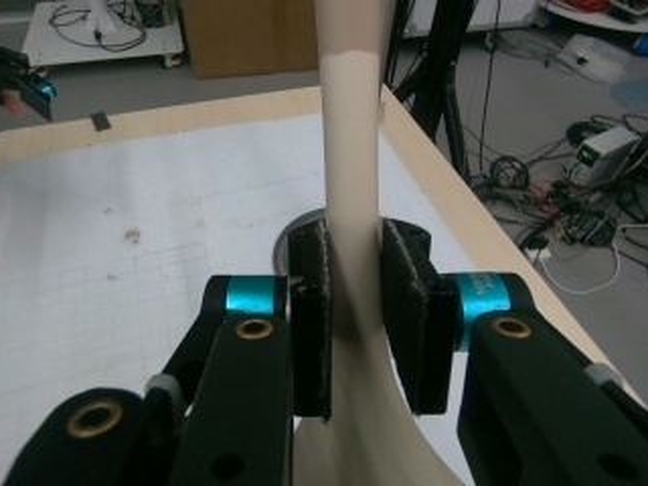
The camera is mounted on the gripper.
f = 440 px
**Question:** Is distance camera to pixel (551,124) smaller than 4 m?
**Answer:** Yes

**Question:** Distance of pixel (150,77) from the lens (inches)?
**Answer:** 73.3

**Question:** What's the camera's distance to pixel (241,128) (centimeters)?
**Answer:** 60.5

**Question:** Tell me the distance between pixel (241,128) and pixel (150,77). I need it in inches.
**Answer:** 59.5

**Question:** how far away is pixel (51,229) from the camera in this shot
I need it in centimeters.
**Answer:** 46.4

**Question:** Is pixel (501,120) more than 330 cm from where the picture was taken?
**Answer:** No

